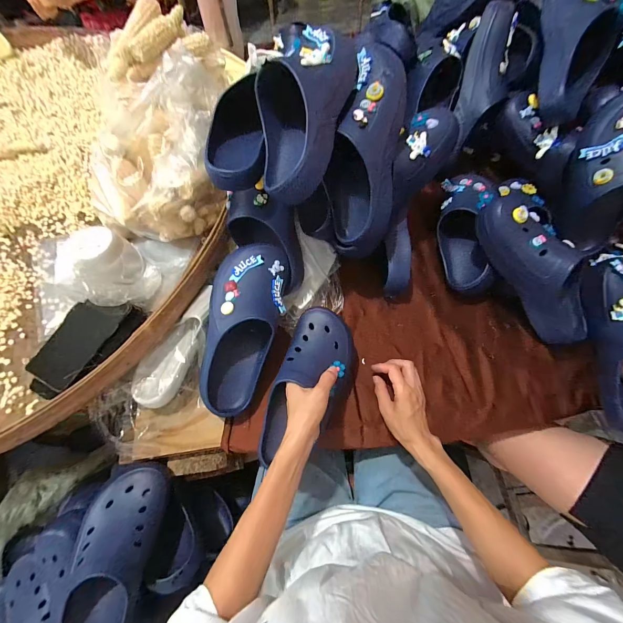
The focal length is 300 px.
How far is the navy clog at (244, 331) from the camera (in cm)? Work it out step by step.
Opposite edges: (256, 243), (232, 418)
True size ≈ 28.9 cm
Apparent size = √((256 − 232)² + (418 − 243)²) = 177 px
Distance = focal length × true size / apparent size = 300 × 28.9 / 177 = 49.0 cm
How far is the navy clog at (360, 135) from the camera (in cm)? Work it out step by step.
Opposite edges: (379, 42), (349, 257)
True size ≈ 33.0 cm
Apparent size = √((379 − 349)² + (257 − 42)²) = 217 px
Distance = focal length × true size / apparent size = 300 × 33.0 / 217 = 45.6 cm
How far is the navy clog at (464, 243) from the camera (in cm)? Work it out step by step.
Opposite edges: (464, 174), (466, 295)
True size ≈ 23.2 cm
Apparent size = √((466 − 464)² + (295 − 174)²) = 121 px
Distance = focal length × true size / apparent size = 300 × 23.2 / 121 = 57.5 cm
